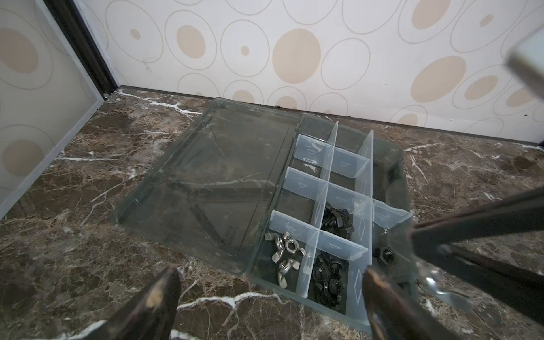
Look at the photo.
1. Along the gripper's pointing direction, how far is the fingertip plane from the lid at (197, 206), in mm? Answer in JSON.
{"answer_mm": 178}
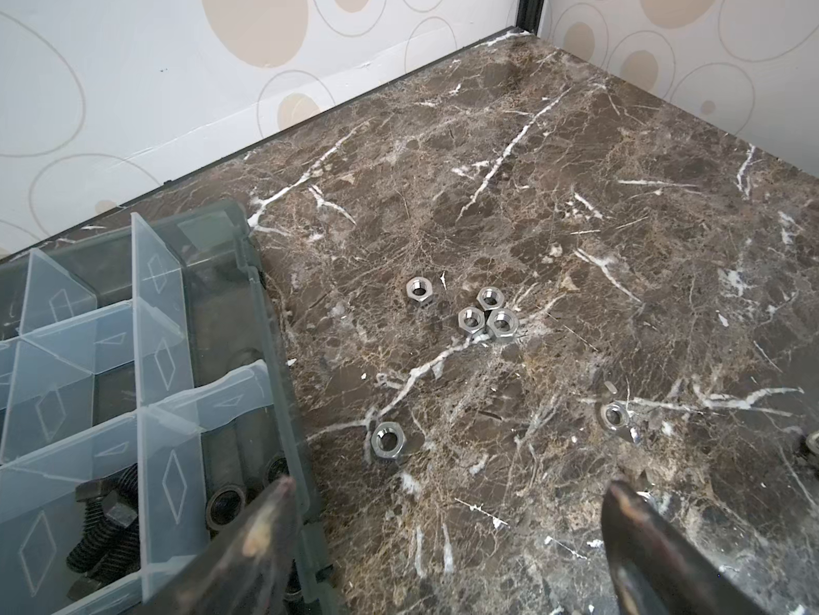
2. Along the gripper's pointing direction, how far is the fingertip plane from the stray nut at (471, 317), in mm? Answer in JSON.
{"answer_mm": 187}
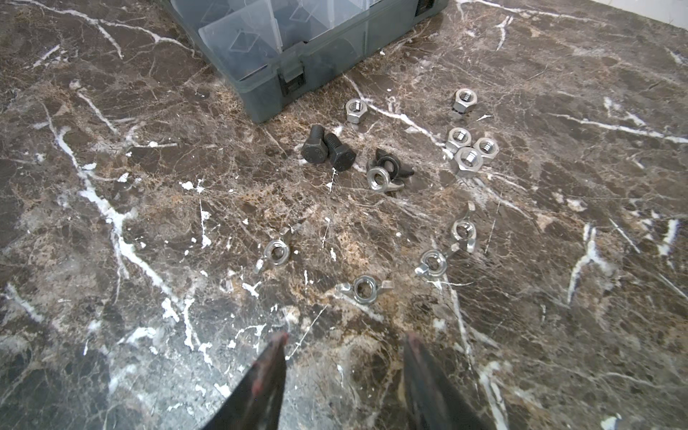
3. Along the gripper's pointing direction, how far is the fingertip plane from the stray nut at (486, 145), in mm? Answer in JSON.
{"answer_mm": 168}
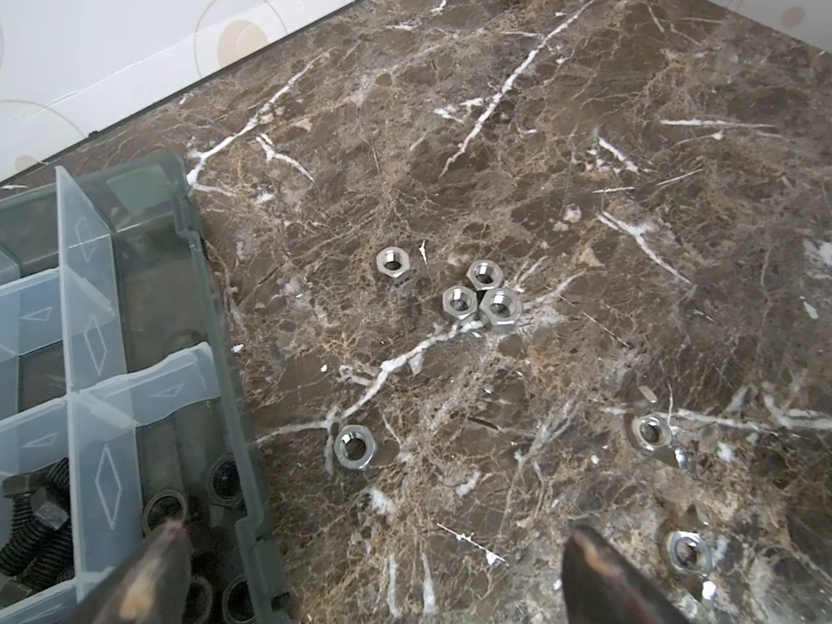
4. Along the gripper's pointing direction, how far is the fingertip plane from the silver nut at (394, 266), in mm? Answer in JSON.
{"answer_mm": 210}
